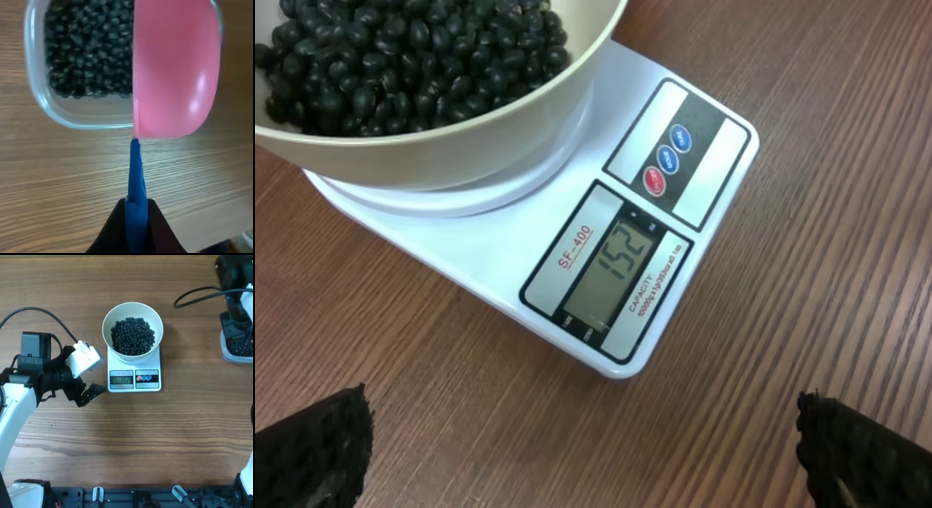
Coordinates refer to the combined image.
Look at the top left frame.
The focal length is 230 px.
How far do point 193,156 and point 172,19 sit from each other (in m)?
0.300

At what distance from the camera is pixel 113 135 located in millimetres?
291

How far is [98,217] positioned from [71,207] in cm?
5.0

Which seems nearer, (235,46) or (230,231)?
(235,46)

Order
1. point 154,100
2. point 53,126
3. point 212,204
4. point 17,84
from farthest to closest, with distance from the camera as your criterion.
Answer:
point 212,204 > point 53,126 > point 17,84 > point 154,100

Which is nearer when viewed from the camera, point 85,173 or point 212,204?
point 85,173

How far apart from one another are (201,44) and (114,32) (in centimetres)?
11.9

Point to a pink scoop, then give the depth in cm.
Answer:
(175,70), 9.9 cm

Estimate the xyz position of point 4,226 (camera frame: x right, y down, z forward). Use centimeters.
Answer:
(-15.1, 12.4, 28.9)

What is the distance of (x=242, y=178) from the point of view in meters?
0.457

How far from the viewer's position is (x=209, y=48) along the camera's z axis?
0.097 meters

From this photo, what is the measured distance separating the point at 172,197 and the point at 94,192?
147 millimetres

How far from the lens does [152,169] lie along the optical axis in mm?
343

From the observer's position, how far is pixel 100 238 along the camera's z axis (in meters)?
0.063

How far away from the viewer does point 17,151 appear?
25.3cm

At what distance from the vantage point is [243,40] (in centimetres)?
30.5

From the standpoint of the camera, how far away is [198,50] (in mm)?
96

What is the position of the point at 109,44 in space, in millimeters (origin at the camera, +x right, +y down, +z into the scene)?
(-14, -72, 201)
